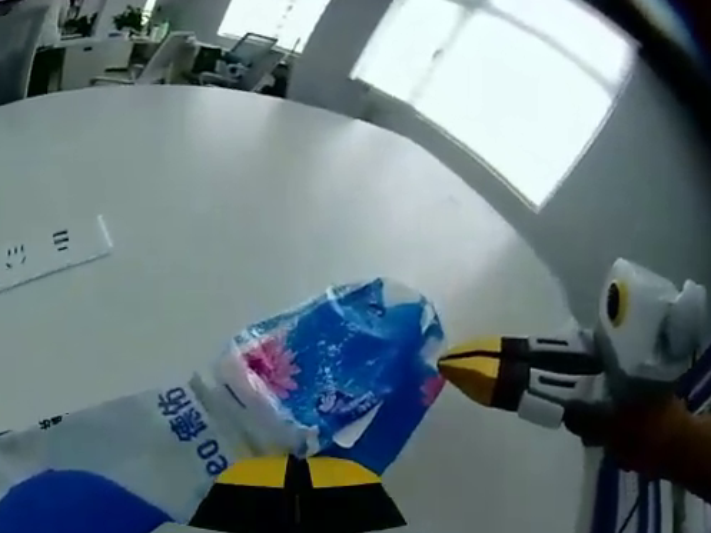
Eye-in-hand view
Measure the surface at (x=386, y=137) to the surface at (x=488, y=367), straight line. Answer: 73.5 centimetres
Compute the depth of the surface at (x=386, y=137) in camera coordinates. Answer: 78.1 centimetres
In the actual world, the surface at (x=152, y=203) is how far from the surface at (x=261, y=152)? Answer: 19.4 centimetres
